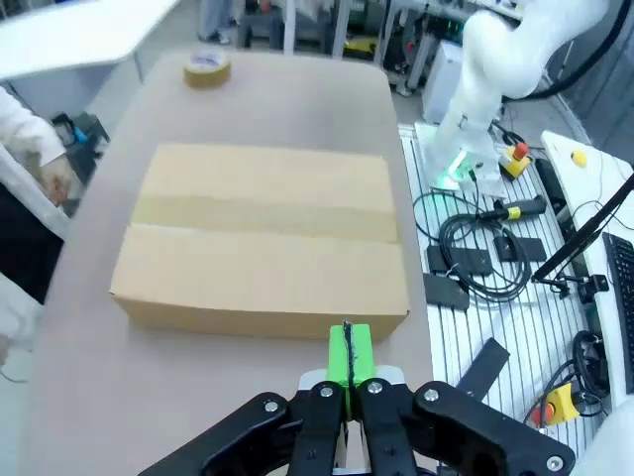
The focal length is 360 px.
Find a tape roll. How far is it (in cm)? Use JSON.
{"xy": [208, 69], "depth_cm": 69.6}
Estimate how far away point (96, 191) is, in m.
0.559
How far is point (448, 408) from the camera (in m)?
0.089
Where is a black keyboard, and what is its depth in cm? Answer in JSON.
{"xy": [619, 248], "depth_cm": 72.0}
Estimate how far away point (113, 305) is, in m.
0.464
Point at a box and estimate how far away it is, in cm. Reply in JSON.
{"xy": [250, 240], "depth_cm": 43.0}
